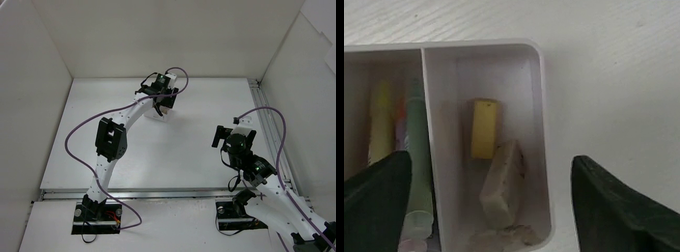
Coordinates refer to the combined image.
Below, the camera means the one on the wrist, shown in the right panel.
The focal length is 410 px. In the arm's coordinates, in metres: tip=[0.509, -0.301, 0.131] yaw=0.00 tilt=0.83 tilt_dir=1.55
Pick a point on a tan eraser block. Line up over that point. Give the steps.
Tan eraser block: pixel (502, 183)
Going straight down, the gripper lands at: (490, 138)
Error right in the image ≈ 0.006 m
Error up in the image ≈ -0.019 m
Image right, in the arm's axes = (cos(yaw), sin(yaw)) = (cos(0.00), sin(0.00)) = (1.000, 0.000)
Image up, in the arm's axes = (-sin(yaw), cos(yaw)) = (0.000, 1.000)
Move = error right × image right + error up × image up = 0.006 × (1.000, 0.000) + (-0.019) × (0.000, 1.000) = (0.006, -0.019) m
Target = tip + move = (0.509, -0.301) + (0.006, -0.019) = (0.515, -0.320) m
Length of the move = √(0.006² + (-0.019)²) = 0.01992 m
Lined up to begin with (within 0.02 m)? 0.01992 < 0.02, so yes
